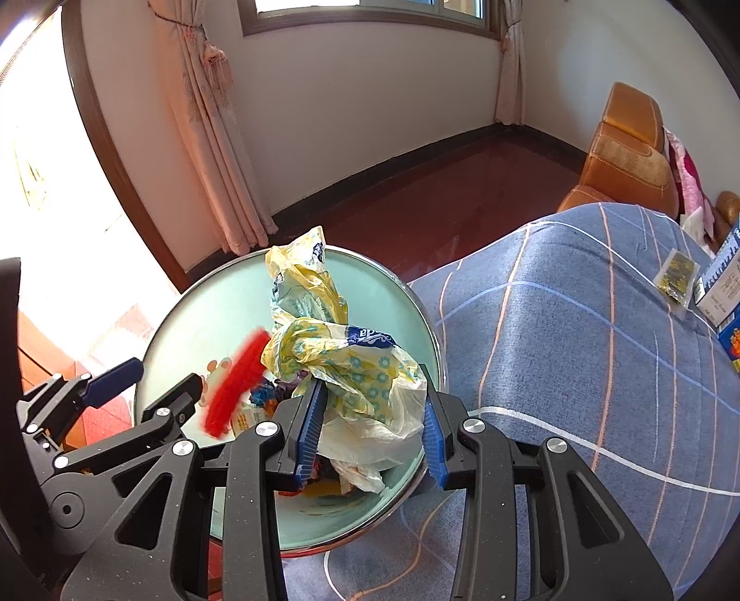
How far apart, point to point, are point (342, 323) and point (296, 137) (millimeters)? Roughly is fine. 1085
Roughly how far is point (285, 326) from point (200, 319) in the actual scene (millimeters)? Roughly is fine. 140
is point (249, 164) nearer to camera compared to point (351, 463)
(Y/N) N
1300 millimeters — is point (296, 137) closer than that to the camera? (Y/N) Y
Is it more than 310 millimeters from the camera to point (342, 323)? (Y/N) N
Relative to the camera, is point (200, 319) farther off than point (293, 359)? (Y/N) Y
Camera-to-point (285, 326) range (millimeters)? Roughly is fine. 119
